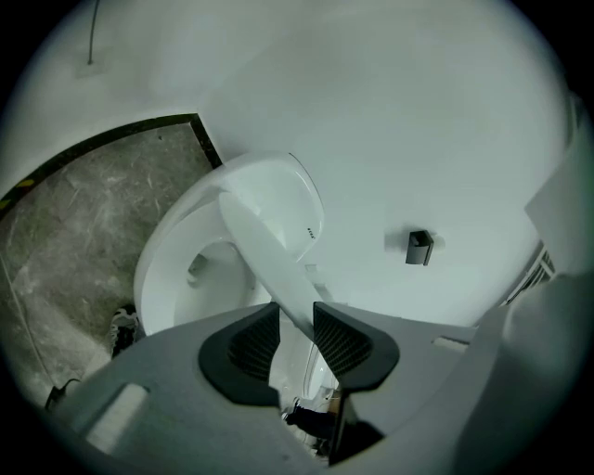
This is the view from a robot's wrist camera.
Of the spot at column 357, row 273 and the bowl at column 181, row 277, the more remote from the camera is the spot at column 357, row 273.
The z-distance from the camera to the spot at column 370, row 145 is 0.488 meters.
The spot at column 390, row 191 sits 0.572 meters from the camera.
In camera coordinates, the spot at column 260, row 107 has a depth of 0.493 meters.
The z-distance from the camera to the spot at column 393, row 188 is 0.561 meters.
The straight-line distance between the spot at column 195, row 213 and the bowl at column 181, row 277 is 0.138 meters.
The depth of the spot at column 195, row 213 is 0.265 meters.
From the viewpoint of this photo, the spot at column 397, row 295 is 0.970 meters away.
